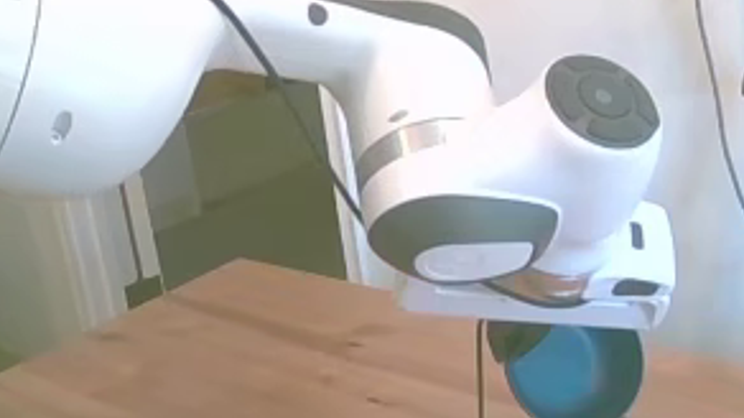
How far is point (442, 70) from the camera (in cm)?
60.4
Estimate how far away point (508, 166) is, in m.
0.555
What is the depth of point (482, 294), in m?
0.719
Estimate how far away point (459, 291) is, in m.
0.719
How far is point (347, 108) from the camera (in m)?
0.629
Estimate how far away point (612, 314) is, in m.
0.731
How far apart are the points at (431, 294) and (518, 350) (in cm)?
12.3
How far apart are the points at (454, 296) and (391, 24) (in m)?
0.218
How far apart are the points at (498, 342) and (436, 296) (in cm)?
9.9
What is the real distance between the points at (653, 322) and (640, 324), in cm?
1.1
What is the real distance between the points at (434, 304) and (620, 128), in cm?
24.4
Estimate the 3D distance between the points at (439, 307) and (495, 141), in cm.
21.8
